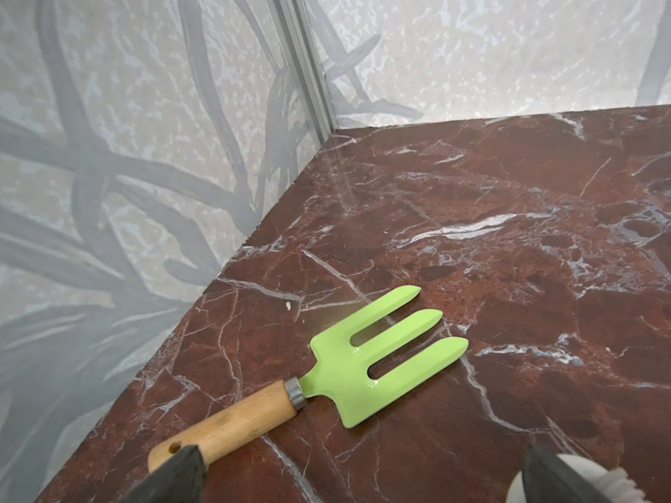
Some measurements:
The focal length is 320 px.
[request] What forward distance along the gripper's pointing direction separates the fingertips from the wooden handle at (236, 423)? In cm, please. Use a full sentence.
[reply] To be level with the wooden handle at (236, 423), the gripper must still advance 6.5 cm.
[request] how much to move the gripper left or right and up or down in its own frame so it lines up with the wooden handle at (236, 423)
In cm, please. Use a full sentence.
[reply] It's 7.1 cm to the left and 6.0 cm down in the gripper's frame.
